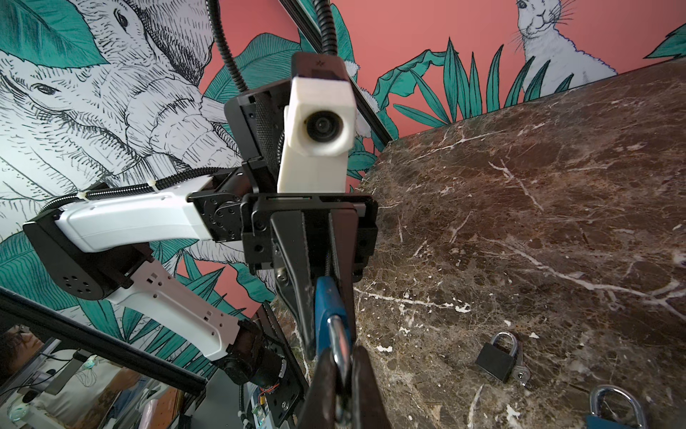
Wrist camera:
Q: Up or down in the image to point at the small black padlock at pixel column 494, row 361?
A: down
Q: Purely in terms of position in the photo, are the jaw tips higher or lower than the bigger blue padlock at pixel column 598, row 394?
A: higher
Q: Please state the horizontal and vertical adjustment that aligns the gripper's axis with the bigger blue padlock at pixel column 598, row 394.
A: 9.1 inches right; 5.3 inches down
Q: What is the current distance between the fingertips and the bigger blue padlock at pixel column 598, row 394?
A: 10.8 inches
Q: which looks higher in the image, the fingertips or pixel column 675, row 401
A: the fingertips
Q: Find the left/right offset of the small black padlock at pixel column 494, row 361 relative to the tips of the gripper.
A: 6.9 inches right
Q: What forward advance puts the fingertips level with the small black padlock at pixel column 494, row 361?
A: 4.5 inches
